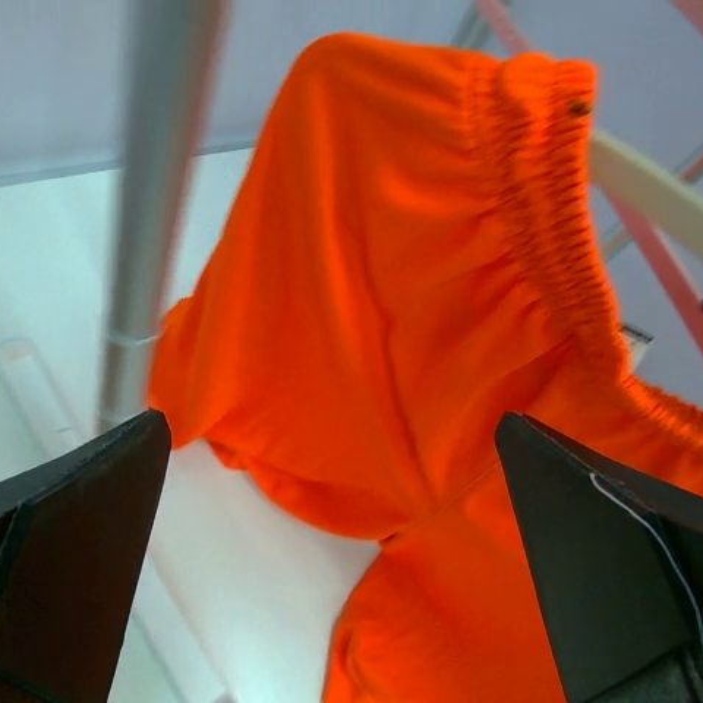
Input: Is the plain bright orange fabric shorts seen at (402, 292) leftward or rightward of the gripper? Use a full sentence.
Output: Relative to the gripper, the plain bright orange fabric shorts seen at (402, 292) is on the right.
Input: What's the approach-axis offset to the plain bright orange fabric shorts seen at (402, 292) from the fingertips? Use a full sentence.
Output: Counting only the direction the gripper points, the plain bright orange fabric shorts seen at (402, 292) is ahead of the jaw tips by 0.121 m.
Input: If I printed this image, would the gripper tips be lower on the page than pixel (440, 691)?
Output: No.
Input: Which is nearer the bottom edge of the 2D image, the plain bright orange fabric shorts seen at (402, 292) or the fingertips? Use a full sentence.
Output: The fingertips are closer to the bottom edge than the plain bright orange fabric shorts seen at (402, 292).
